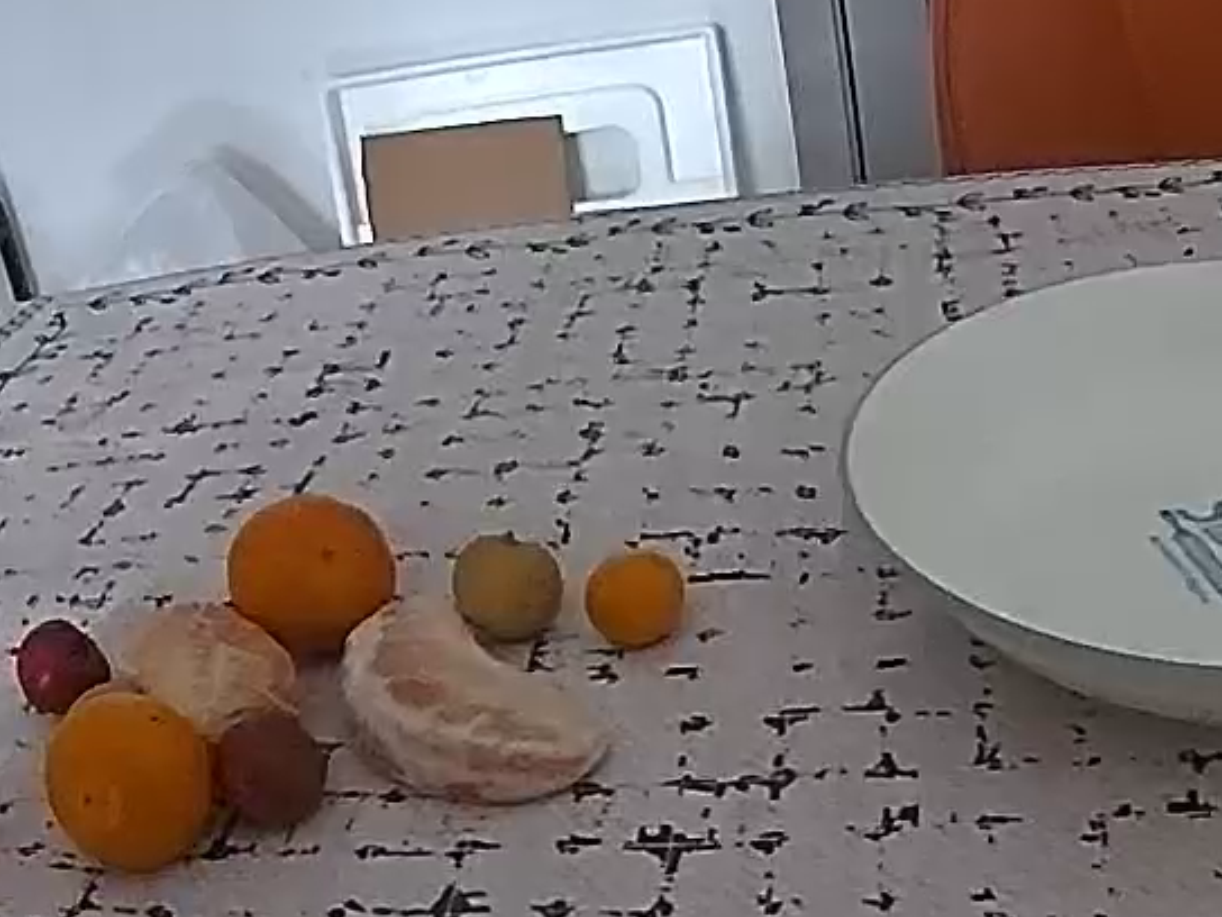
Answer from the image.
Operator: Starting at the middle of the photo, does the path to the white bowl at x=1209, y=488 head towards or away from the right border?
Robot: towards
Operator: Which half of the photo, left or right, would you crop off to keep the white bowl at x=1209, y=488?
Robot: left
